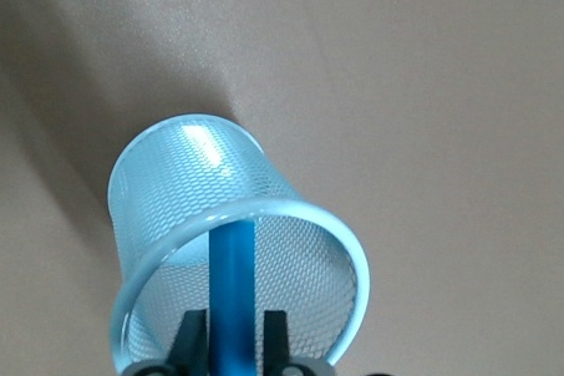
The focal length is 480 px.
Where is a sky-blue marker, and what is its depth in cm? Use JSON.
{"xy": [233, 279], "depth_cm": 15.1}
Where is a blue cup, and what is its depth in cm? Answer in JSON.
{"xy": [171, 179], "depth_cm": 16.7}
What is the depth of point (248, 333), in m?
0.15
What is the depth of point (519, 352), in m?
0.40
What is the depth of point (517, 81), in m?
0.29
